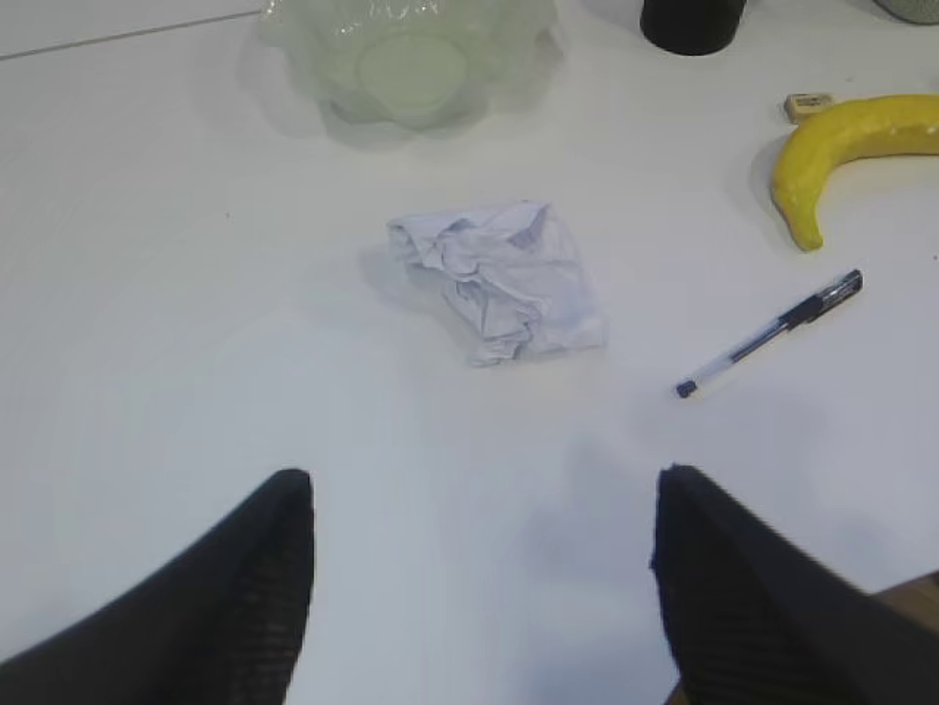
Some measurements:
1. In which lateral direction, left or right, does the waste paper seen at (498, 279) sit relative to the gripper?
Right, that's it.
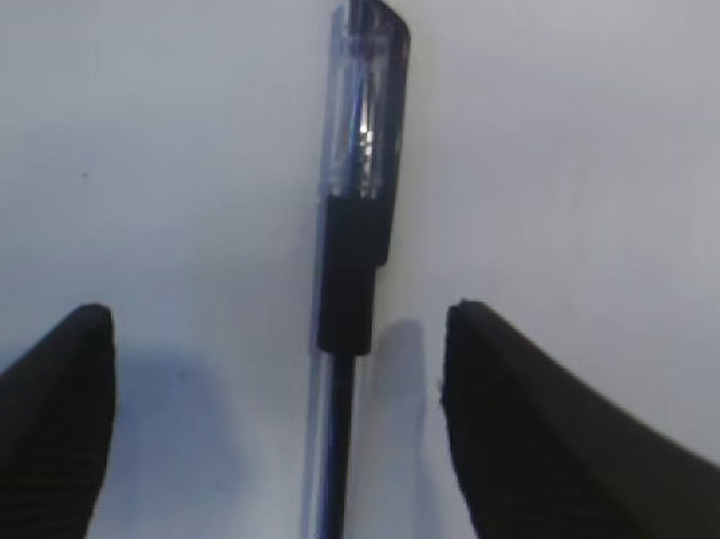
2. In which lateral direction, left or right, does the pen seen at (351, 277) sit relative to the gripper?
Right, that's it.
